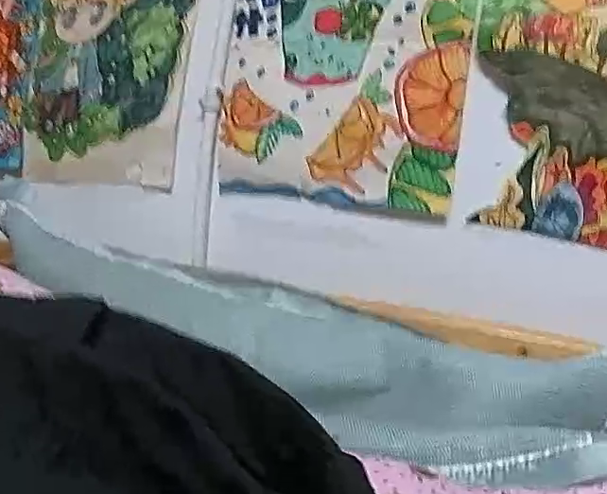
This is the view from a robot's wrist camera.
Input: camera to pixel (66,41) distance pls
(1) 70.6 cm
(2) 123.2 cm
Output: 1
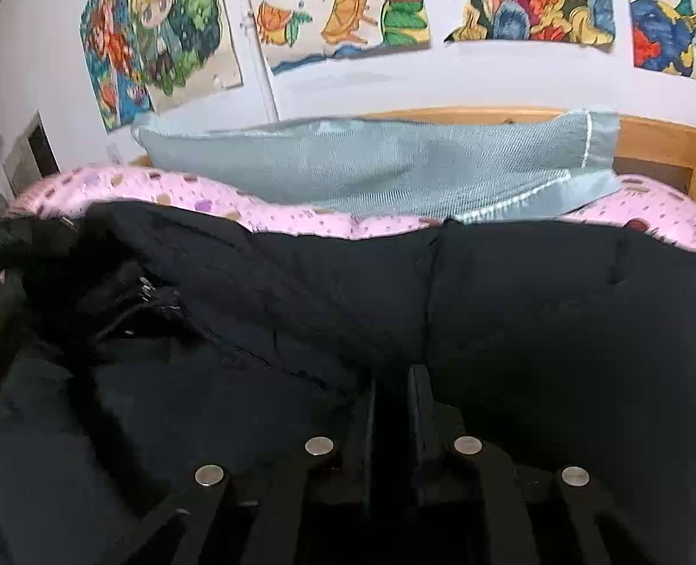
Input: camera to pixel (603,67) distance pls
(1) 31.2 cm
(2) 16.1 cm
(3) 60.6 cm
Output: 1
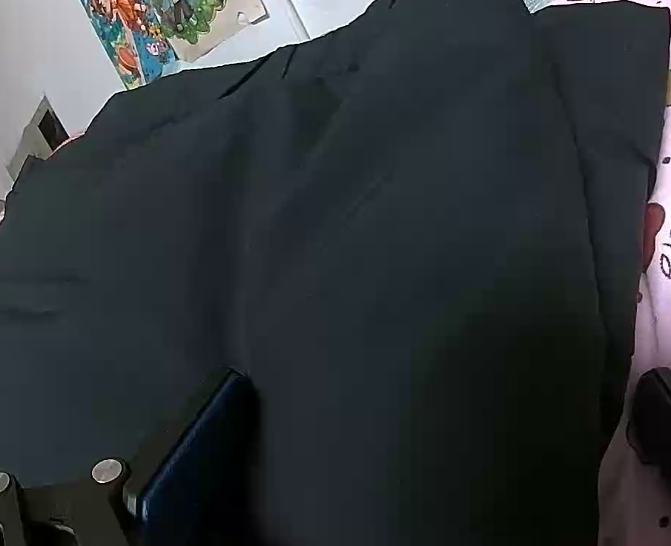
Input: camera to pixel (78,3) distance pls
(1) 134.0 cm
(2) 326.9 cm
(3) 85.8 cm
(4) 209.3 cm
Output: 3
